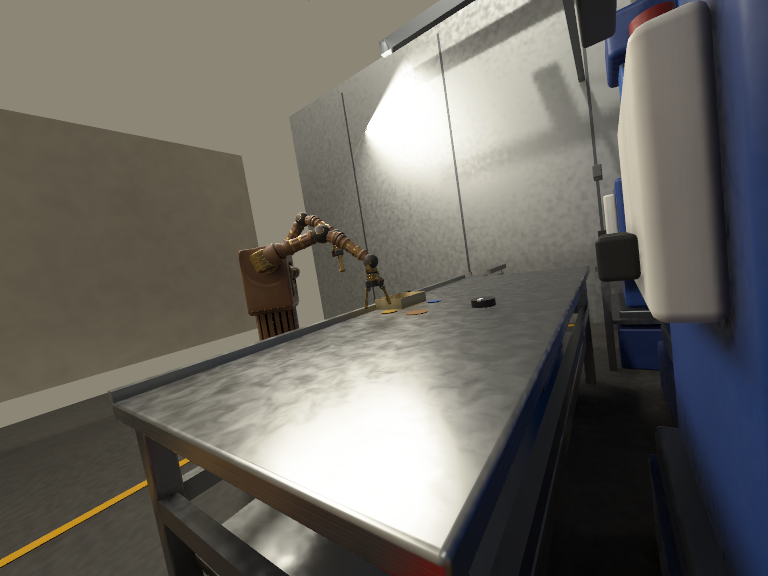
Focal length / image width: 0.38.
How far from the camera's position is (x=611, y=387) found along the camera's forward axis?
7.099ft

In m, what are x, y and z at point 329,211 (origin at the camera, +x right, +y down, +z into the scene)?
(-1.029, -1.445, 5.900)

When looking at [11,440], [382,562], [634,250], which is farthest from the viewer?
[11,440]

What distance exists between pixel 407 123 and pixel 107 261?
5588 millimetres

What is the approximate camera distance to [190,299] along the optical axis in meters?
6.445

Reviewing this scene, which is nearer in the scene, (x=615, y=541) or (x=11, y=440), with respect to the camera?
(x=615, y=541)

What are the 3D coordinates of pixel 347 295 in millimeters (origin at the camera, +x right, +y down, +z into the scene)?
(-698, 143, 5971)

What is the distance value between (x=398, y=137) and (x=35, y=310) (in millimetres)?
6096

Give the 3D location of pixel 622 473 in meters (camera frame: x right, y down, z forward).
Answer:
(1.069, 0.831, 1.400)

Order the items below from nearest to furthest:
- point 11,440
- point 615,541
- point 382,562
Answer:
1. point 382,562
2. point 615,541
3. point 11,440

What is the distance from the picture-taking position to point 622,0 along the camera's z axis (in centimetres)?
315.5

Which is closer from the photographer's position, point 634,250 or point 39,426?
point 634,250

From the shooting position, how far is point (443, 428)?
44.6 cm

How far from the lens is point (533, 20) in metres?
3.608

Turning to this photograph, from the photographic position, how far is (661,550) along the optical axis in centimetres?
86.8

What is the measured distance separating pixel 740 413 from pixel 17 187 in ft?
24.577

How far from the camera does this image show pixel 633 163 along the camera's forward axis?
477 mm

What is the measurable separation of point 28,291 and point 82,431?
3368 millimetres

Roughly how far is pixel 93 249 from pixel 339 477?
697.9 centimetres

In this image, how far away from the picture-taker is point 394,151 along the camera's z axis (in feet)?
16.106

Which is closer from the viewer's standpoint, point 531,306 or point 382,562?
point 382,562

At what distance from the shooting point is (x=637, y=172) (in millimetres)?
435

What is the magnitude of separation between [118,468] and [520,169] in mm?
4796
